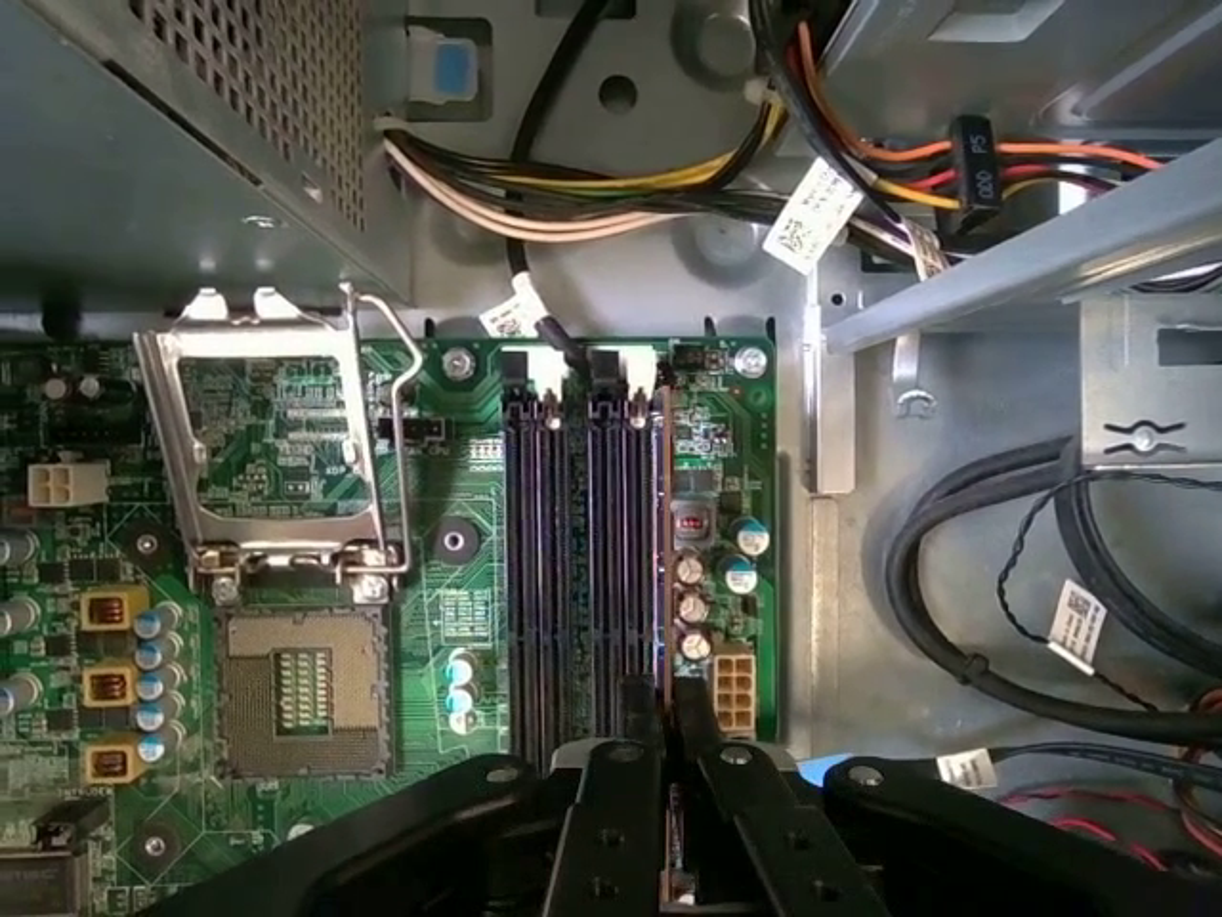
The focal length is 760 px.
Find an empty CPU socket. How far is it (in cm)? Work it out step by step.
Position in the image: (296, 677)
Edge pixels: (223, 696), (387, 692)
Apparent size = √((387 - 223)² + (696 - 692)²) = 164 px
Physical size ≈ 4.0 cm
Distance from the camera = focal length · physical size / apparent size = 760 · 4.0 / 164 = 18.5 cm
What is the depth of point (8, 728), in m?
0.18
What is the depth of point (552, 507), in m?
0.18
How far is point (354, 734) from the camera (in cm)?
18.6
